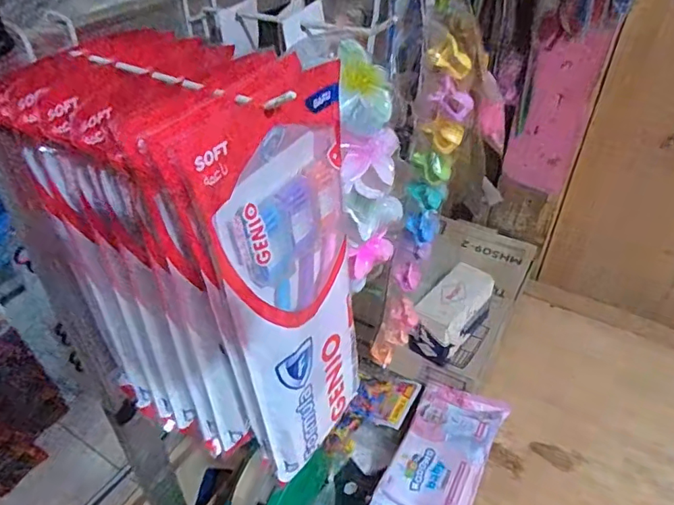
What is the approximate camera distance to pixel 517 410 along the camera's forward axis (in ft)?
2.293

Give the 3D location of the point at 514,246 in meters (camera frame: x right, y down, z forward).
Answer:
(0.282, -0.010, 0.811)

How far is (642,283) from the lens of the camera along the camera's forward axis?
81.3 centimetres

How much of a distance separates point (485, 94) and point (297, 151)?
0.236 m

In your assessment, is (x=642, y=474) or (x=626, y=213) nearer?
(x=642, y=474)

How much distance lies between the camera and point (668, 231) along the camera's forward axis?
75.5 cm

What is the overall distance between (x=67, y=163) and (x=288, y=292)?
12.4 centimetres

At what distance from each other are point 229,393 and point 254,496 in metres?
0.277

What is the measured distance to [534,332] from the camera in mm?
815

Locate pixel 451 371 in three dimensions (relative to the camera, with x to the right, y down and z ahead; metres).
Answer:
(0.143, 0.149, 0.638)

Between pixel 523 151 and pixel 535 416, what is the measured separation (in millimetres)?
382

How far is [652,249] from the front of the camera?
30.73 inches

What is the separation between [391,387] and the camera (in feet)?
2.246

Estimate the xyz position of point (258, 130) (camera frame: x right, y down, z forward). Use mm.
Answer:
(-33, -51, 214)

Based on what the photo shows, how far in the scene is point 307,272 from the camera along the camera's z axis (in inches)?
10.76

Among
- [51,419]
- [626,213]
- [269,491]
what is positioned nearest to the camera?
[269,491]

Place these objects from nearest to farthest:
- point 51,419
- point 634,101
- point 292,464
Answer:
point 292,464
point 634,101
point 51,419

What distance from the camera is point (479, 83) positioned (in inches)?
16.44

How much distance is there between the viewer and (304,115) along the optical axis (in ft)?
0.787

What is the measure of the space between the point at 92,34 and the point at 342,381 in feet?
0.830

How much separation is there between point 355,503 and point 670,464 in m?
0.403
